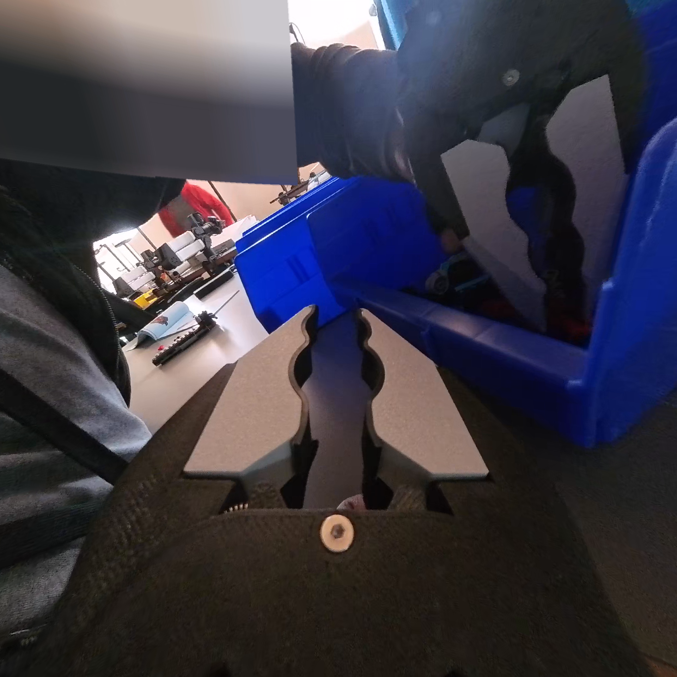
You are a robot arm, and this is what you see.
Depth check: which is nearer the camera, the spot at (x=239, y=574) or the dark ribbed sleeve at (x=344, y=110)?
The spot at (x=239, y=574)

Depth check: which is nearer the camera, the spot at (x=409, y=470) or the spot at (x=313, y=38)?
The spot at (x=409, y=470)

Depth check: which is nearer the camera, the spot at (x=500, y=104) or the spot at (x=391, y=97)?
The spot at (x=500, y=104)

